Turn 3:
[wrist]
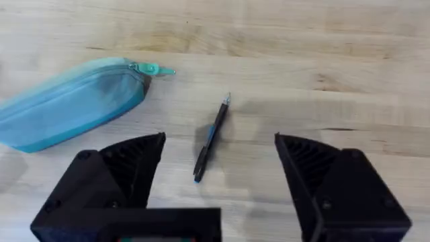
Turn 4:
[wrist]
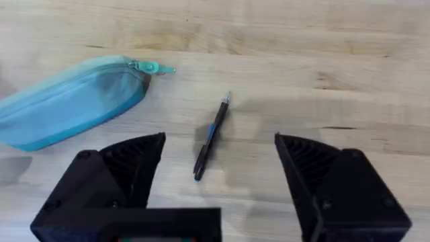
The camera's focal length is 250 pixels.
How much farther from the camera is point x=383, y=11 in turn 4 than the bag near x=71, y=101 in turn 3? 63 mm
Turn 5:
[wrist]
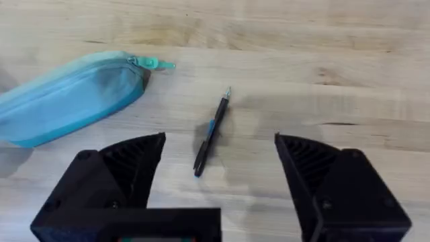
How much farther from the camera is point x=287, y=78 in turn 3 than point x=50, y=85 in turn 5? 85 mm
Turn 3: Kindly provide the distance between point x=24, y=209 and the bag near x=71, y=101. approx. 226 mm
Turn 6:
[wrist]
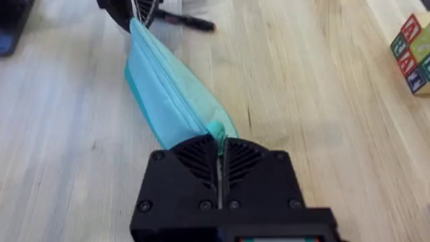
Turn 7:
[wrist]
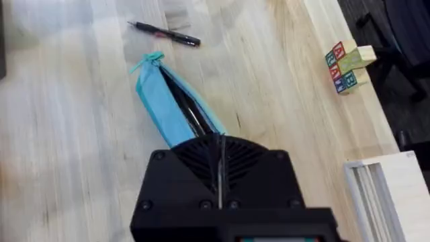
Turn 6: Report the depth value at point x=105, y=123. approx. 344 mm
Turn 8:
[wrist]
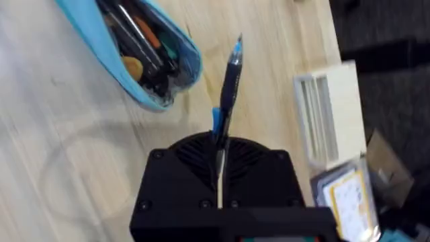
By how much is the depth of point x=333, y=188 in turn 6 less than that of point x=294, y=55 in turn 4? 97 mm
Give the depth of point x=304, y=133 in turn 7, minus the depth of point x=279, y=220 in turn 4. 105 mm
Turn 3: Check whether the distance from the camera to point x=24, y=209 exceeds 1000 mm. no
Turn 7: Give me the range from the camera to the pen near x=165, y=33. approx. 484 mm
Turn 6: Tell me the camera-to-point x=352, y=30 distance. approx. 398 mm
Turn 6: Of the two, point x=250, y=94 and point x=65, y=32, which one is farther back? point x=65, y=32
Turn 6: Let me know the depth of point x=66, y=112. approx. 356 mm
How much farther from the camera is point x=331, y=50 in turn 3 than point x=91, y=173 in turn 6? 71 mm
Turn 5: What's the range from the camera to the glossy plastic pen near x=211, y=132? approx. 378 mm
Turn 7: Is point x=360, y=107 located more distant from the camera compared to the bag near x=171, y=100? yes
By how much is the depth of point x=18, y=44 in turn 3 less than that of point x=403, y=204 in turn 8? 1725 mm
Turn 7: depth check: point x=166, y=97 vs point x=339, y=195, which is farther point x=339, y=195
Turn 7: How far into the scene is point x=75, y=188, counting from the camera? approx. 393 mm
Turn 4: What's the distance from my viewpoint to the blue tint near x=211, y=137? approx. 380 mm
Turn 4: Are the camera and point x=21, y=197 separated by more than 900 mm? no
